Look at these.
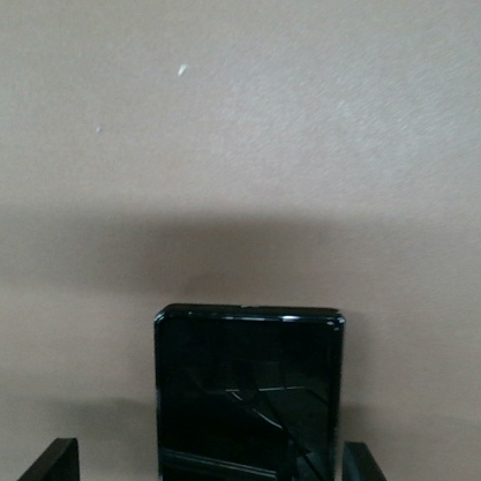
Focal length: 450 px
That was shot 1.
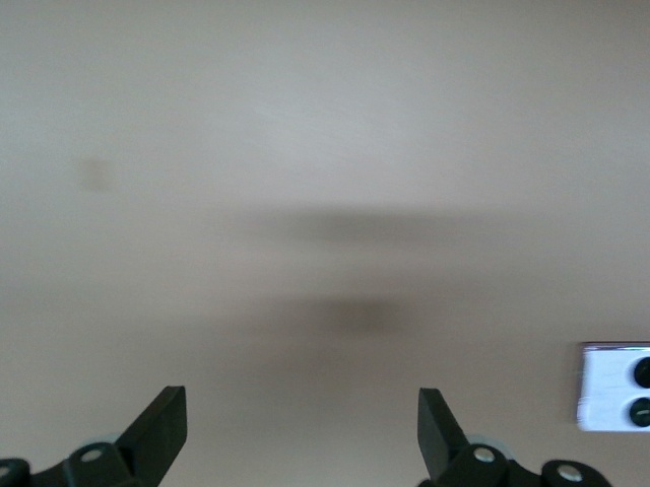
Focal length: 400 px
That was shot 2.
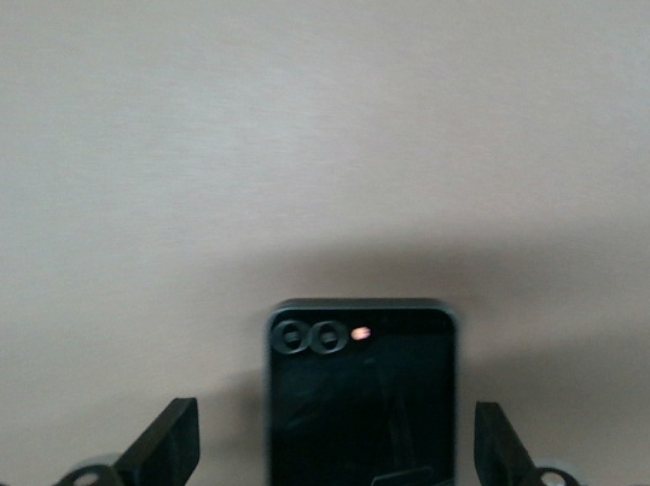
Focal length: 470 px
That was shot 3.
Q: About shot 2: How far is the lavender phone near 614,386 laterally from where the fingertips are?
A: Best guess: 28.3 cm to the right.
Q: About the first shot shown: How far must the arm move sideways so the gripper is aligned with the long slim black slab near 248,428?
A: It comes to 1.4 cm to the right.
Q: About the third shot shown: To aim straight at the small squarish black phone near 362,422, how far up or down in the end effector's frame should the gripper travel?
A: Jog 0.5 cm down.
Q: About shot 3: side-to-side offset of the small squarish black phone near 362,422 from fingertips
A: Around 0.8 cm to the right.
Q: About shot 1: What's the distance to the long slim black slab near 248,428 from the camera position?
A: I'd estimate 16.9 cm.
